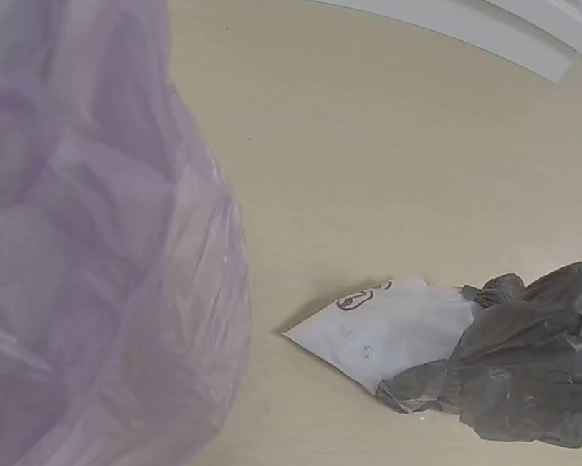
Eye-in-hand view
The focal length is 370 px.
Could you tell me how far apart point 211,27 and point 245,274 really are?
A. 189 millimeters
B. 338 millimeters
B
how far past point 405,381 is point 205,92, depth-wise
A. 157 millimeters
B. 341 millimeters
A
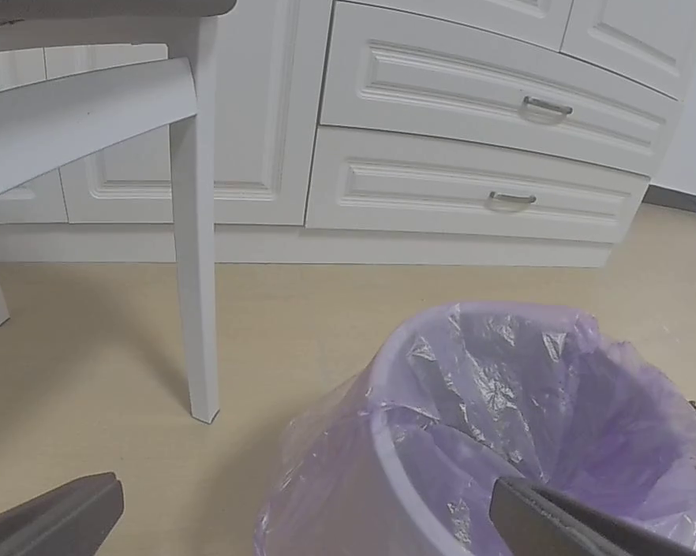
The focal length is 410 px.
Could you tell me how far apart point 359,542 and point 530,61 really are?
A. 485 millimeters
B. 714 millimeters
B
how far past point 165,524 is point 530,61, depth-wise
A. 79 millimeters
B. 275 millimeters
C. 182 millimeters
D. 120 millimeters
B
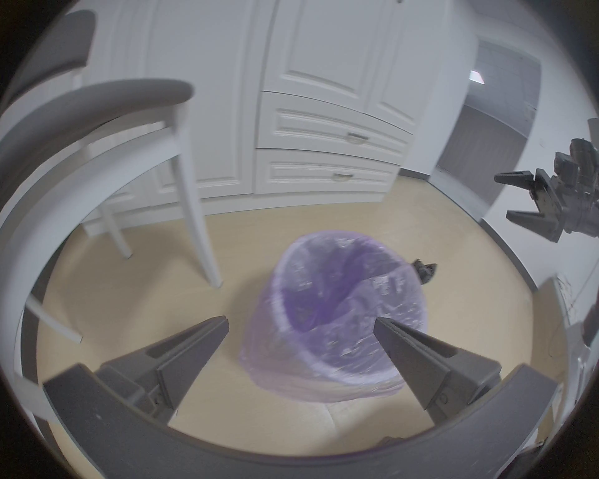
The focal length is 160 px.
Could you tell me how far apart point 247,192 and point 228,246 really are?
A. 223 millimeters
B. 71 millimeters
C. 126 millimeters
A
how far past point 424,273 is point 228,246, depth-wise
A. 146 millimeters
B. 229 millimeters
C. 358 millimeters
A
